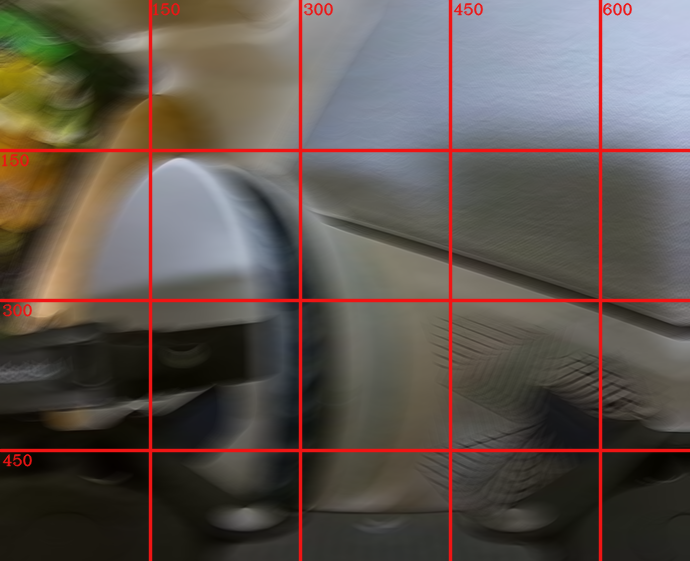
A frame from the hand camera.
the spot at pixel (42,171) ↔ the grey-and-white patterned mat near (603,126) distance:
52.8 cm.
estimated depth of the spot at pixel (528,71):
22.8 cm.
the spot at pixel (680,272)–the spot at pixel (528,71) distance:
13.9 cm.
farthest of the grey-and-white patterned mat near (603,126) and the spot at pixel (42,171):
The spot at pixel (42,171).
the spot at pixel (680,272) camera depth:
16.5 cm.
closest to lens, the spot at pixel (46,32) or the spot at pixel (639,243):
The spot at pixel (639,243).
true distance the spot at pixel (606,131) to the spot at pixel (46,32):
50.0 cm.
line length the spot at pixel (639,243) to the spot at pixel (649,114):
7.3 cm.
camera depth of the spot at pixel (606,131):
19.8 cm.
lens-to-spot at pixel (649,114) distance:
18.8 cm.
